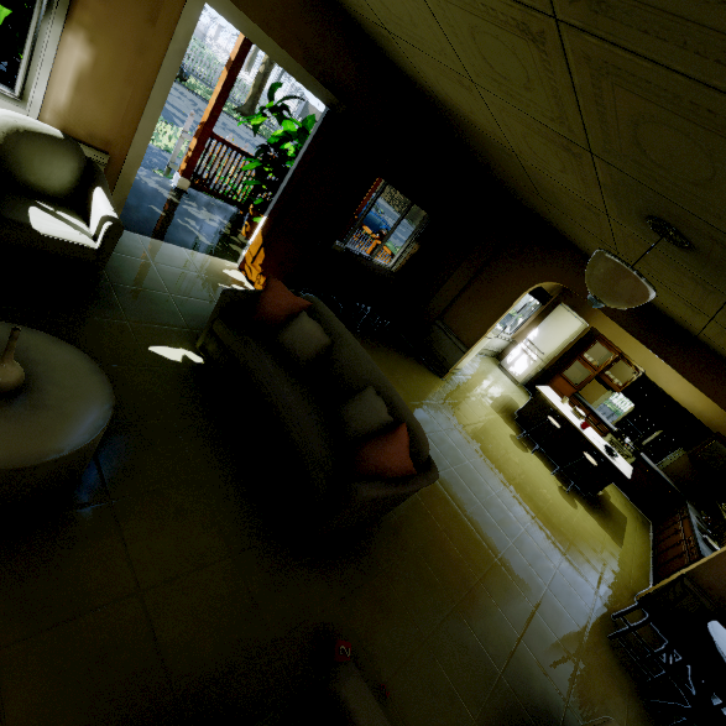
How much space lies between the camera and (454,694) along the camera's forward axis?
2.41 meters

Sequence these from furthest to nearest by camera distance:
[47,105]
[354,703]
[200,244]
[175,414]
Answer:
[200,244] > [47,105] > [175,414] > [354,703]

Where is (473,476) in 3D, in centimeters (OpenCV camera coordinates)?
(136, 140, 479)

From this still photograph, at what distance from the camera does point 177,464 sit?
2461 mm

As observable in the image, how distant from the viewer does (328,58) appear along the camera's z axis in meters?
3.94

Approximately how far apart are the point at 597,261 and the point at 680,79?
4.45 ft

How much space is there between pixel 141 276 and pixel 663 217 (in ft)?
13.2

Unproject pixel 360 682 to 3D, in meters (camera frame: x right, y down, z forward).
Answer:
(-0.01, 1.18, 1.43)

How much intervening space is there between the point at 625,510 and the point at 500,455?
412cm

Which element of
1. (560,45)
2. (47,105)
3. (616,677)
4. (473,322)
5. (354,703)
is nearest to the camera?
(354,703)

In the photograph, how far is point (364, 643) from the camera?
2.31 metres

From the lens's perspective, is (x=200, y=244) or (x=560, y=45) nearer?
(x=560, y=45)

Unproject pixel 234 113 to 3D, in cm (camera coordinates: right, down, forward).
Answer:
(-597, -1163, 1890)

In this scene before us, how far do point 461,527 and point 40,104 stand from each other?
16.2 ft

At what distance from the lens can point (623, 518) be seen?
288 inches

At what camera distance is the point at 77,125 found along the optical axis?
3259 millimetres

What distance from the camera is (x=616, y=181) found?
231cm

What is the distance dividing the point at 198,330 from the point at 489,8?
3.04 metres

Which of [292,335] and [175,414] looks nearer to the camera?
[175,414]

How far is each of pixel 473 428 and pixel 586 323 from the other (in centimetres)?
561

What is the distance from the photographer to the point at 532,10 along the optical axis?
58.9 inches

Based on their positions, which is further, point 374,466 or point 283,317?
point 283,317

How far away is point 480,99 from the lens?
2900 millimetres
